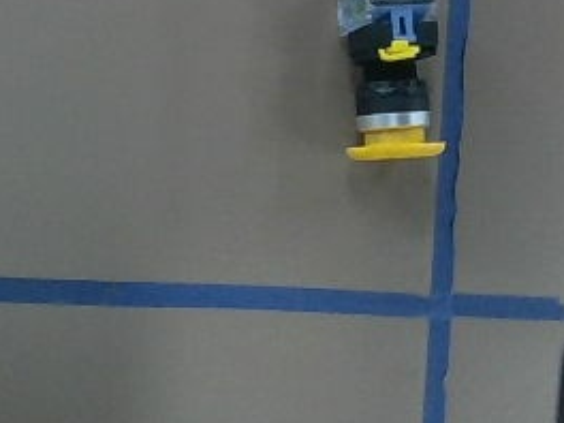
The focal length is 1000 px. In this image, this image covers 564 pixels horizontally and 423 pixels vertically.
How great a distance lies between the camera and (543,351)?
441 millimetres

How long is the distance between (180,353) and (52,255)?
64 mm

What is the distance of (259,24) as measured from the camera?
0.408 metres

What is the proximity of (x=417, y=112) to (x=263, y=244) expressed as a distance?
0.081m

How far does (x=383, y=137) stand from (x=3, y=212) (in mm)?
151

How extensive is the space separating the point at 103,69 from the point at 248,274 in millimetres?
101

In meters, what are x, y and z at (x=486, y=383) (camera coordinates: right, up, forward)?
(0.084, -0.071, 0.435)

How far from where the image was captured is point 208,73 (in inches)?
15.84

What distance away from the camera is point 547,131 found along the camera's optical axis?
0.441 metres

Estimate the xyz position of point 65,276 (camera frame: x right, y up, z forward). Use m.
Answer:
(-0.085, -0.026, 0.389)

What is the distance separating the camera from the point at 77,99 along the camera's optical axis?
0.389 meters

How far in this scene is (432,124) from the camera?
1.404 ft

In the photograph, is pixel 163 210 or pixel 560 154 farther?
pixel 560 154

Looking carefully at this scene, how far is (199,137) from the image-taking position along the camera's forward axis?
40.2cm

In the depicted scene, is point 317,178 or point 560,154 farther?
point 560,154

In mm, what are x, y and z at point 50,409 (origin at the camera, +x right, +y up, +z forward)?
(-90, -77, 388)

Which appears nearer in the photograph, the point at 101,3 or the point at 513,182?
the point at 101,3

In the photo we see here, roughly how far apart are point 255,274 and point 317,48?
0.097m

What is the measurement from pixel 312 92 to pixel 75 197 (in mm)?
107

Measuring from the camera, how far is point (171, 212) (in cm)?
39.9

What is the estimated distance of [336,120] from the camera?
0.417m
